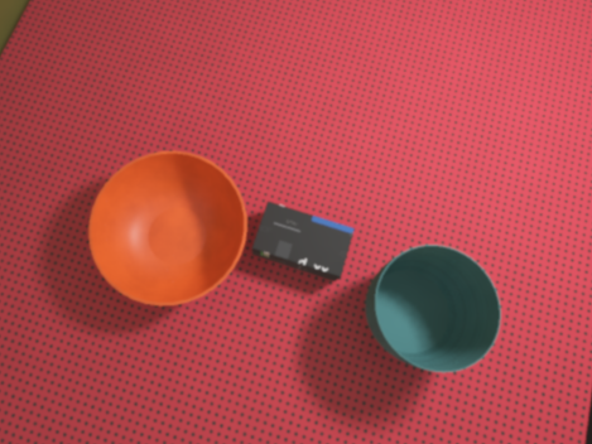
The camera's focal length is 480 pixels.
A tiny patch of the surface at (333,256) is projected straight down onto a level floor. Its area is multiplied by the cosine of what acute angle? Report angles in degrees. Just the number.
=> 0
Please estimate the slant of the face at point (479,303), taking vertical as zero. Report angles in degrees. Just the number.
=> 4
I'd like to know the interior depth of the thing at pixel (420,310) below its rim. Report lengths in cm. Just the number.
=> 10.4
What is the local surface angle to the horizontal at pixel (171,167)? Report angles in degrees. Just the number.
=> 64
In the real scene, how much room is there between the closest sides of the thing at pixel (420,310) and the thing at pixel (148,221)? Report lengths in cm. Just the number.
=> 15.1
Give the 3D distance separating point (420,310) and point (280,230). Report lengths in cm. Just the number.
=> 20.4
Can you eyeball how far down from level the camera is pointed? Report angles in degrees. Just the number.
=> 76
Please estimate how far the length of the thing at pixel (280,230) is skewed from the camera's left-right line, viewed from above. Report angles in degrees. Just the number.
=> 17
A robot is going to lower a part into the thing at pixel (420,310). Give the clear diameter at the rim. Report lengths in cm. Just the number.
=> 12.7
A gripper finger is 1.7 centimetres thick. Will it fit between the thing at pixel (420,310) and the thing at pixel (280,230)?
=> Yes
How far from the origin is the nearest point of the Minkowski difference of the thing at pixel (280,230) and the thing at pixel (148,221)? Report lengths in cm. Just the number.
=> 1.3
